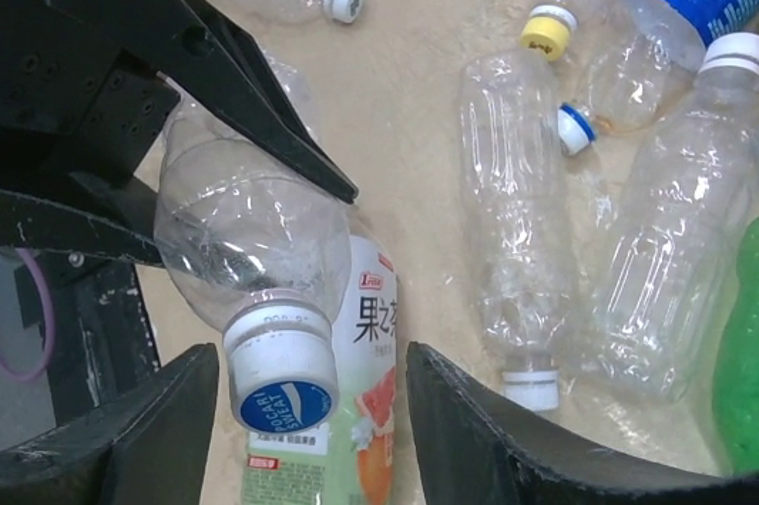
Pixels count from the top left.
Q: With pixel columns counted from the left edge, is the green bottle near (x=735, y=401)'s column minus the centre column negative or positive?
[1] positive
[2] negative
A: 1
Q: If the yellow cap near (x=546, y=34) were turned to face the green bottle near (x=735, y=401), would it be facing to the left or right in the photo?
[1] left
[2] right
A: 2
Q: If the yellow cap near (x=546, y=34) must end up exactly halfway across the photo, which way does it travel, left or right?
[1] right
[2] left
A: 2
